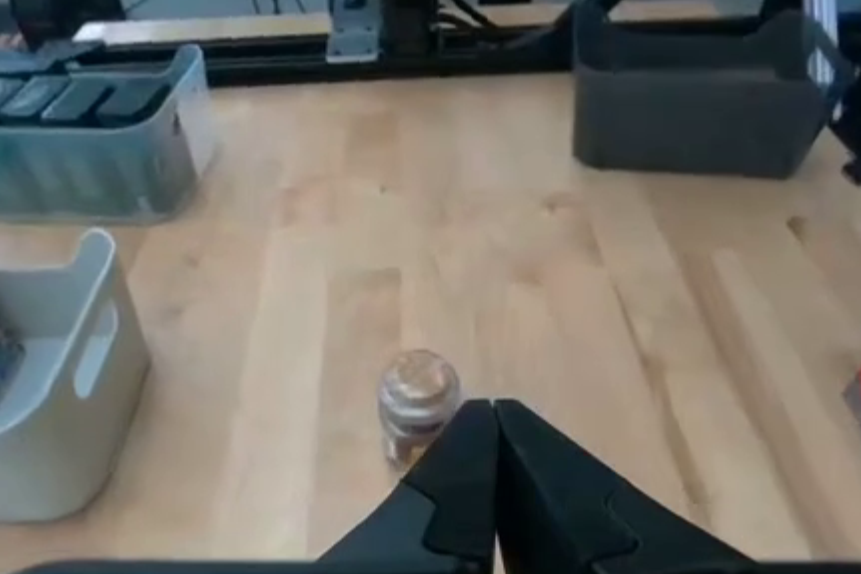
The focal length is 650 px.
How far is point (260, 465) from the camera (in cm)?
33.8
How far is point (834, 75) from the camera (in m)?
0.482
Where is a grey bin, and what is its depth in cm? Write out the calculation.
Location: (696, 103)
Edges: (575, 85), (839, 97)
Apparent size = sqrt((839 - 575)**2 + (97 - 85)**2) = 264 px
Real size ~ 18.6 cm
Distance from the camera = focal length * real size / apparent size = 650 * 18.6 / 264 = 45.8 cm
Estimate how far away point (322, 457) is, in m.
0.340
